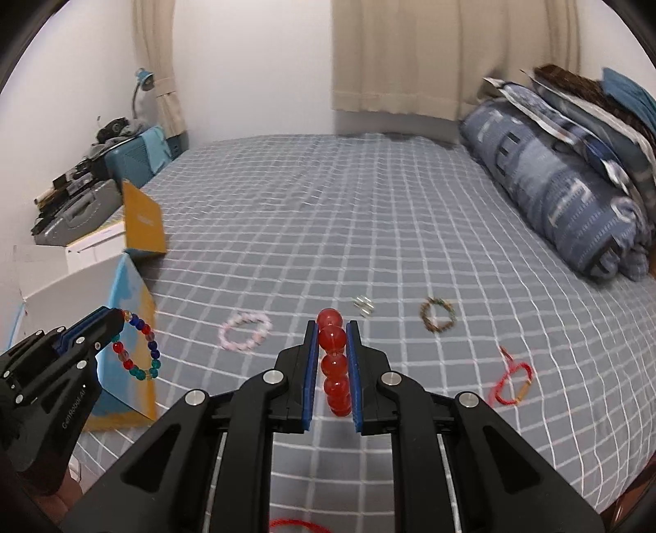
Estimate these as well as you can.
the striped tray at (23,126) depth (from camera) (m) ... No striped tray visible
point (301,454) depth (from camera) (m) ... 0.21
